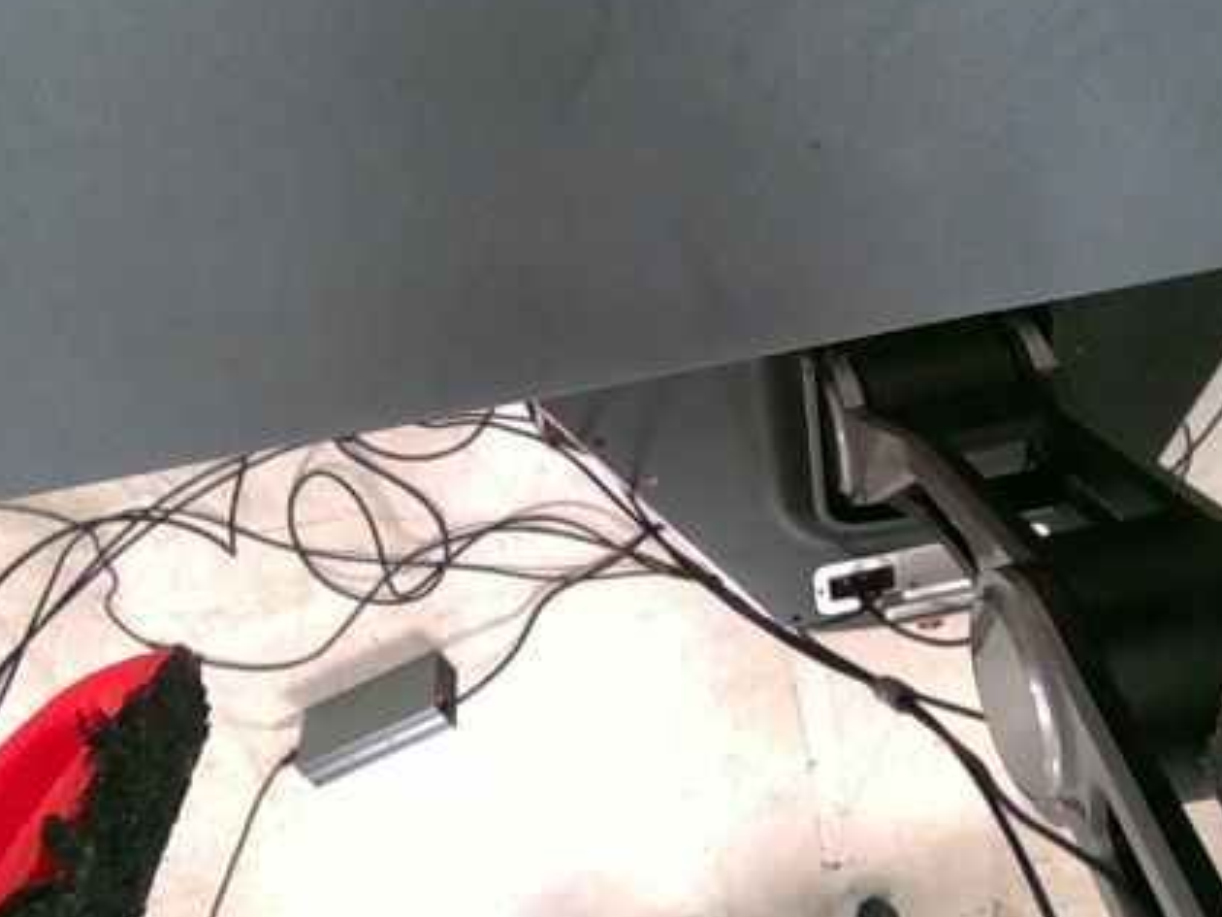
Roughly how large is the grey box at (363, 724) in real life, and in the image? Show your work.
Physical size ≈ 22.1 cm
Edge pixels: (301, 752), (455, 683)
Apparent size = √((455 - 301)² + (752 - 683)²) = 169 px
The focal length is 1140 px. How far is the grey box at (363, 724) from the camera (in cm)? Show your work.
Depth = focal length · physical size / apparent size = 1140 · 22.1 / 169 = 149.1 cm
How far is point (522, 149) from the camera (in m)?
0.198
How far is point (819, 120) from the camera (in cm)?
20.0
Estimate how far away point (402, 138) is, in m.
0.195
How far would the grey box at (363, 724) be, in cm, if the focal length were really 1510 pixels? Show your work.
Depth = focal length · physical size / apparent size = 1510 · 22.1 / 169 = 197.5 cm
